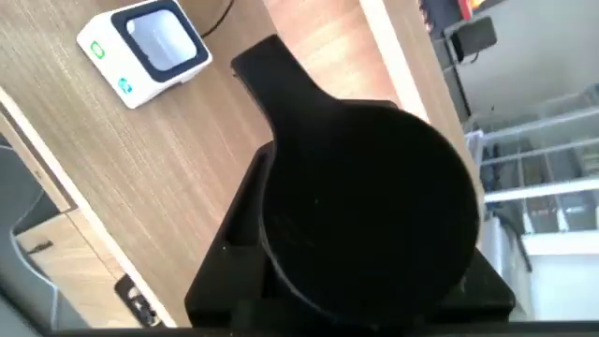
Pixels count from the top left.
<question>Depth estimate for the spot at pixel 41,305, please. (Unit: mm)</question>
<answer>824 mm</answer>
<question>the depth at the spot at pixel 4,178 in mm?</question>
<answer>805 mm</answer>
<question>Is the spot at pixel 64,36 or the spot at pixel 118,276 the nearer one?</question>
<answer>The spot at pixel 64,36</answer>
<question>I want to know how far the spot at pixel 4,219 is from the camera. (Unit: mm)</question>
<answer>788 mm</answer>
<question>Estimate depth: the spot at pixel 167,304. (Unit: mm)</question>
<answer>362 mm</answer>
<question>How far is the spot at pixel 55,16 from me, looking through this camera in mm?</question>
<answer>337 mm</answer>
